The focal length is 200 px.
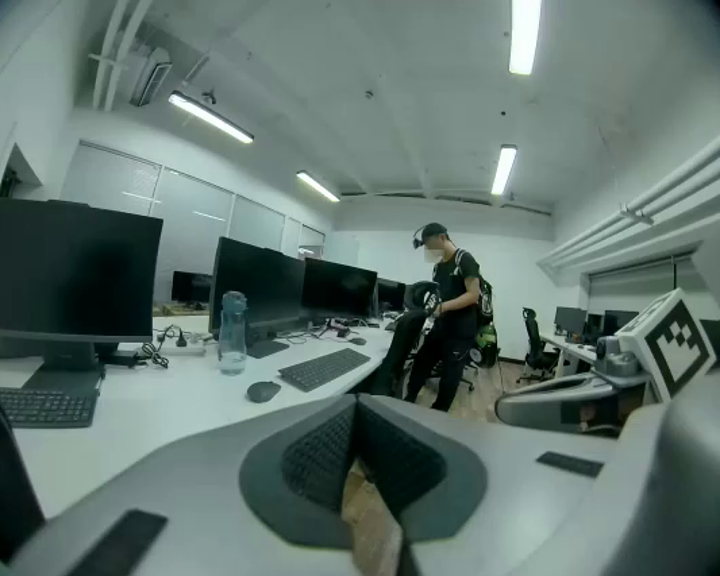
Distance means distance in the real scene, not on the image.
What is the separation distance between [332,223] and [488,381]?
4.865m

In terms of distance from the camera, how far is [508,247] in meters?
3.671

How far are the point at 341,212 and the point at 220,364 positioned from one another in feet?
17.176

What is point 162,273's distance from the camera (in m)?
2.022

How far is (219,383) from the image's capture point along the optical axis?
1.528 ft

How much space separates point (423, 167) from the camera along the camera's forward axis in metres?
3.388

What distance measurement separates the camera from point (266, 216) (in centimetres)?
344.6

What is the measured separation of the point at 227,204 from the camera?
2.746 meters

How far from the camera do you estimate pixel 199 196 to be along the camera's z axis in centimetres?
231.9

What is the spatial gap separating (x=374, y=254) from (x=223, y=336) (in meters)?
4.326

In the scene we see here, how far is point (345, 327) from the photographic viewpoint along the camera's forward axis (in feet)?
4.861

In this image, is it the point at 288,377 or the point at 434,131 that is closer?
the point at 288,377

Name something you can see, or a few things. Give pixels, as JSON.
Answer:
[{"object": "ceiling lights", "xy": [527, 15]}]

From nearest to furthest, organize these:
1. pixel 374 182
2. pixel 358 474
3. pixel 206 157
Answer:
pixel 358 474, pixel 206 157, pixel 374 182

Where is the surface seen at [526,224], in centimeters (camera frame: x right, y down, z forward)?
(350.8, -137.1, 358.8)

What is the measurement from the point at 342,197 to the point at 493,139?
12.093 feet

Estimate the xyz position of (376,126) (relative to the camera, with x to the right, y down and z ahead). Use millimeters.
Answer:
(268, -2494, 2690)

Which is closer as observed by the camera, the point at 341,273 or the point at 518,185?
the point at 341,273
